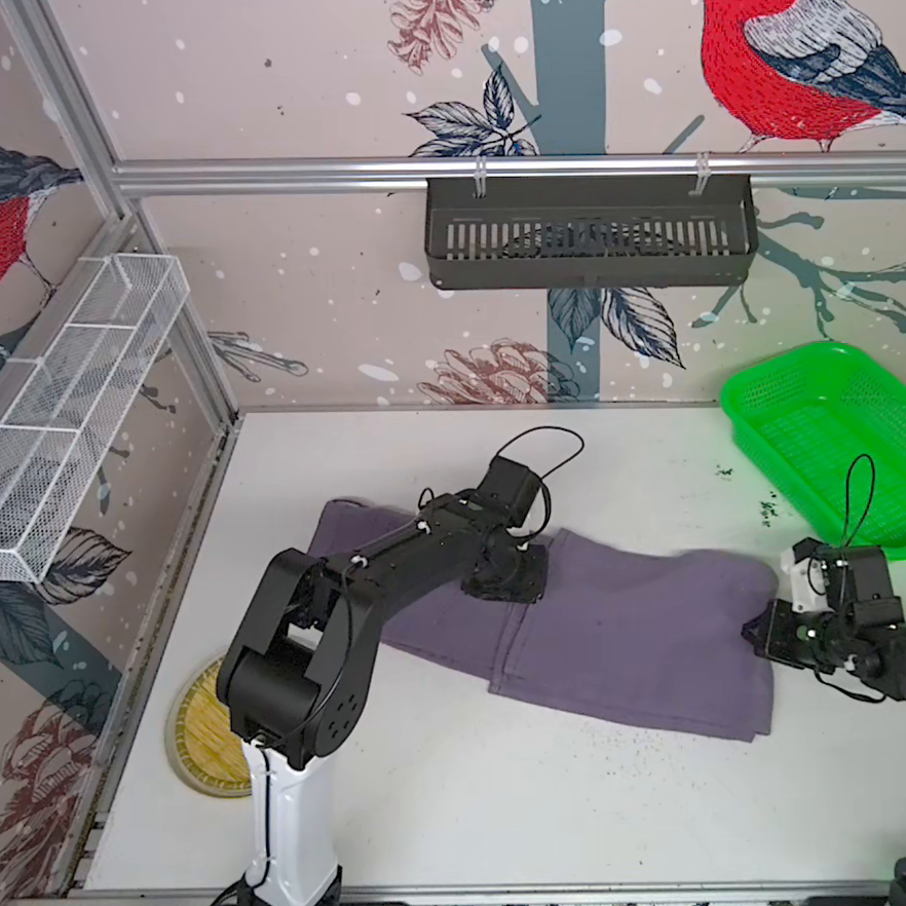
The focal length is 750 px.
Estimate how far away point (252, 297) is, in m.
1.143
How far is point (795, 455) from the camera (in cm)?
117.2
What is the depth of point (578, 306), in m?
1.166
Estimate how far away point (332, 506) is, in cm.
107.7
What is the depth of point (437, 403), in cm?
129.6
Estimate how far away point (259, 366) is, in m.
1.241
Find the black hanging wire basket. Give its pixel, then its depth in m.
(482, 233), 0.973 m
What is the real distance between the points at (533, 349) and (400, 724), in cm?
61.9
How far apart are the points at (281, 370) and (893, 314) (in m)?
0.991
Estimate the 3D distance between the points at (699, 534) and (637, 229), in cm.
45.7
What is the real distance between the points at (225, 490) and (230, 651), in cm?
67.7
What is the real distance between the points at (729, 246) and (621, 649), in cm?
53.5
